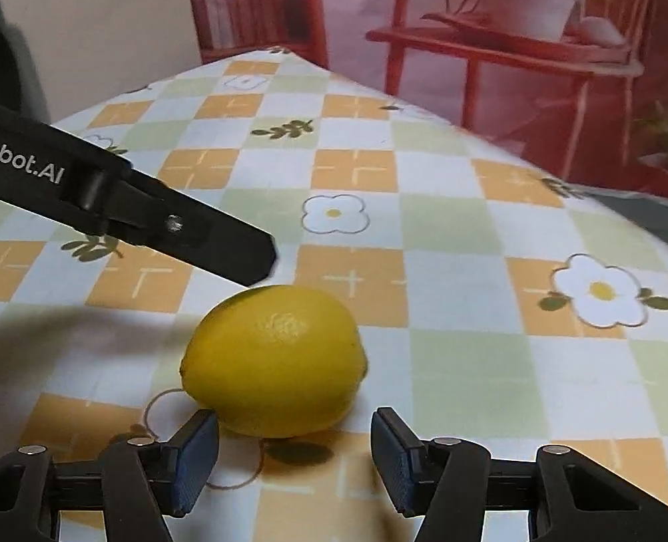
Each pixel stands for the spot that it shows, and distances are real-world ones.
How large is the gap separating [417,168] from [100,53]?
1.057m

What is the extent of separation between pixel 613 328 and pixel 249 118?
313 millimetres

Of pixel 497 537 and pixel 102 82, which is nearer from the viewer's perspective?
pixel 497 537

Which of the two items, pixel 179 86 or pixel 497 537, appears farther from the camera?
pixel 179 86

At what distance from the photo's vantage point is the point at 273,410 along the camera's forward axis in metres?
0.154

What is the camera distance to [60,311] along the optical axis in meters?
0.233

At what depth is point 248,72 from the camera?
1.594 feet

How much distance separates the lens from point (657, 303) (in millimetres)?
227

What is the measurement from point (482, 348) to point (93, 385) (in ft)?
0.568

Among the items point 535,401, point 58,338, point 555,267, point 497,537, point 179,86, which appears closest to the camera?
point 497,537

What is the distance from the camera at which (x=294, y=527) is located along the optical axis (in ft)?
0.502

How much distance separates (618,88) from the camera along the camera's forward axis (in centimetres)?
68.8

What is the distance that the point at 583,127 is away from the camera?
2.447ft

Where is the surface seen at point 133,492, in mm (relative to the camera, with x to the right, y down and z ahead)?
(-33, 37, 73)

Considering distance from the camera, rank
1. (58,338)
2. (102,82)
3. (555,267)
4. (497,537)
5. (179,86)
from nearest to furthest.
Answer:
(497,537) < (58,338) < (555,267) < (179,86) < (102,82)

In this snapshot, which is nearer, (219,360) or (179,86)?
(219,360)

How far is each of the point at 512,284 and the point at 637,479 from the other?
11.5cm

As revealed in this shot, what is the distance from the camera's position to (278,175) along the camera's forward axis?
321 millimetres

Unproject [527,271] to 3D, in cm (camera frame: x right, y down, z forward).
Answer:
(10.2, -0.1, 24.8)

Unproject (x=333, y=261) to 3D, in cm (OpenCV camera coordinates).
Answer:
(0.0, -0.5, 25.5)

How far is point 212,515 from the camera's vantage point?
0.513 feet

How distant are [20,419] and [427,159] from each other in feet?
0.956

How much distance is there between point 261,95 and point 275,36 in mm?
346
